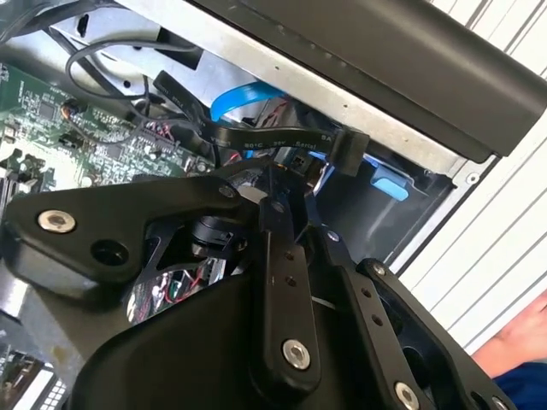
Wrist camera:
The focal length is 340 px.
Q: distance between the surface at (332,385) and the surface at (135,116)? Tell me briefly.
Straight line: 27.0cm.
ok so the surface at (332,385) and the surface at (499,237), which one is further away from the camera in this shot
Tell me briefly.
The surface at (499,237) lies farther out.
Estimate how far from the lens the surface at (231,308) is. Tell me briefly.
Around 7.9cm.
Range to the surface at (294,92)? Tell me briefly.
The surface at (294,92) sits about 12.3cm away.
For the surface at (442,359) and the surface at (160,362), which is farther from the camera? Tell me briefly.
The surface at (442,359) is further.
